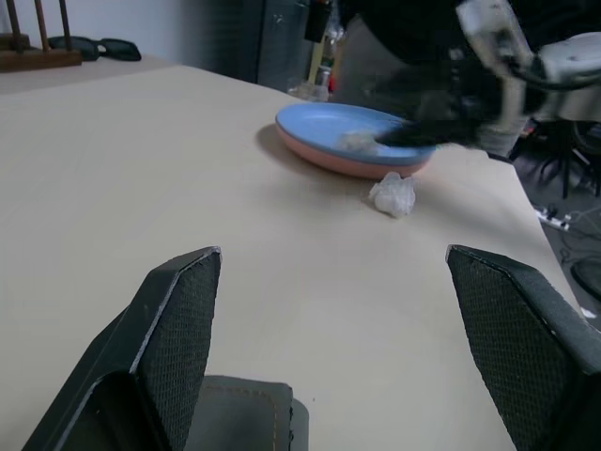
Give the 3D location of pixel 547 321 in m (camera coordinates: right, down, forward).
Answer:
(0.042, 0.016, 0.063)

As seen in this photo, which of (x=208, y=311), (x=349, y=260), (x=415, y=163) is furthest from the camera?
(x=415, y=163)

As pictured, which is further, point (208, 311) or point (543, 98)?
point (543, 98)

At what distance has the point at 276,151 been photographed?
40.4 cm

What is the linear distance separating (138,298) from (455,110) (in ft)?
1.003

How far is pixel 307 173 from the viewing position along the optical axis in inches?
14.64

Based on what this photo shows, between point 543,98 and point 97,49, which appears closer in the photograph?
point 543,98

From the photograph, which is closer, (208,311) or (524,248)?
(208,311)

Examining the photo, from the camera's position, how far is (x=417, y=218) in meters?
0.339

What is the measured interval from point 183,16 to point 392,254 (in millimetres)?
927

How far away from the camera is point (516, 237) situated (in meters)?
0.348

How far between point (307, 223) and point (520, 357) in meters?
0.231

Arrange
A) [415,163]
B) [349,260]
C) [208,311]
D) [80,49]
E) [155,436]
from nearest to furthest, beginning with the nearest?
1. [155,436]
2. [208,311]
3. [349,260]
4. [415,163]
5. [80,49]

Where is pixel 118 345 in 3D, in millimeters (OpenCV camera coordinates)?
(-30, 20, 61)

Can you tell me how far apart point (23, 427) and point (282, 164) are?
291 millimetres

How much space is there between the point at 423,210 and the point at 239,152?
0.194m

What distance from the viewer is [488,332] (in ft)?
0.267

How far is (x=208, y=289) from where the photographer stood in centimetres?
9.3

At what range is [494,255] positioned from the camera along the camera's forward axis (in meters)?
0.087

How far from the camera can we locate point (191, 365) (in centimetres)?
7.7

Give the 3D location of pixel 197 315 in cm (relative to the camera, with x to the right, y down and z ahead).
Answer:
(-2.4, 2.0, 8.4)

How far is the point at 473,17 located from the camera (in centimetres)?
24.6

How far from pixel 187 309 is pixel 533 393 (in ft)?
0.222
